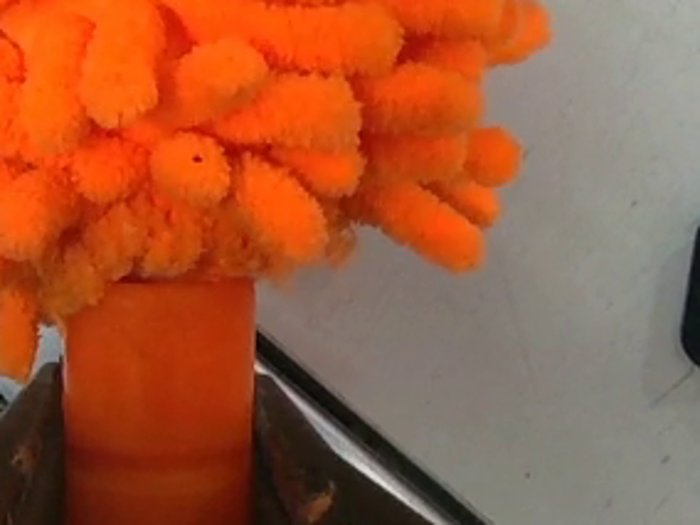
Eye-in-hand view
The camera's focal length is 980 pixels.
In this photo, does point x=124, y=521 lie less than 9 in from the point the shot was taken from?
Yes
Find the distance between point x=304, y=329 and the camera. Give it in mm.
213 mm
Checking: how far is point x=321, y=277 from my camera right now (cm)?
21.2 cm
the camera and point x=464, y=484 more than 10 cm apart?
Yes
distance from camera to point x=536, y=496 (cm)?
22.7 cm
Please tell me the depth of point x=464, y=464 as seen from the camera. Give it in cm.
22.3 cm
